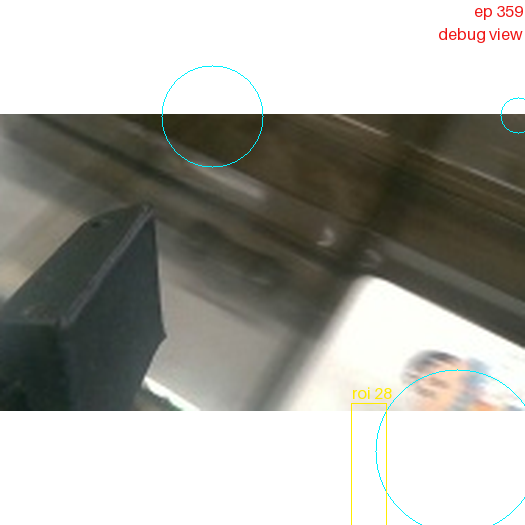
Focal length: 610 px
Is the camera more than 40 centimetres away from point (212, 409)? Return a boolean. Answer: False
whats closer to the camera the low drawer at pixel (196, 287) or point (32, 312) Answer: point (32, 312)
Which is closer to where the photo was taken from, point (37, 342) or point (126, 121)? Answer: point (37, 342)
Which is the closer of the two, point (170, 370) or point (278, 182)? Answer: point (170, 370)
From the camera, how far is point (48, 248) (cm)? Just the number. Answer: 22.1
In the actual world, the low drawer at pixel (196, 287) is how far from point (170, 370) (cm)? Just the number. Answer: 3.0
